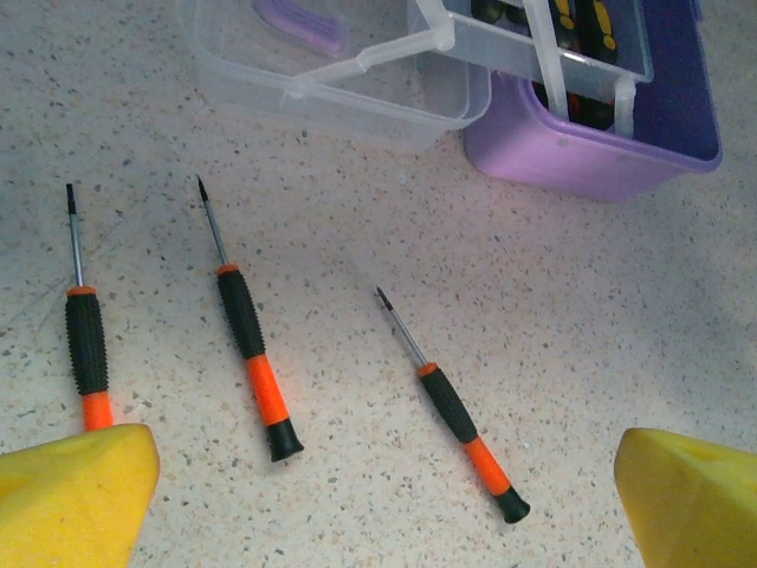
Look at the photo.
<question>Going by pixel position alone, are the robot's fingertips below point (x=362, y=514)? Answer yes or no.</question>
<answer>No</answer>
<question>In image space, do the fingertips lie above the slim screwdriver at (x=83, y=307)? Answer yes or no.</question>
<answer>No</answer>
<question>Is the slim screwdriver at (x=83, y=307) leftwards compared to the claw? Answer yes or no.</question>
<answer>Yes</answer>
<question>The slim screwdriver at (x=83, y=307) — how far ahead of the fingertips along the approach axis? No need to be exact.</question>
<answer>10 centimetres</answer>
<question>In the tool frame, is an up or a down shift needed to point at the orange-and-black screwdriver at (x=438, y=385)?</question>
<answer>Down</answer>
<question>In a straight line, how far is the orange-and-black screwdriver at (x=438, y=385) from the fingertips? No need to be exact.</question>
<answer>16 centimetres</answer>
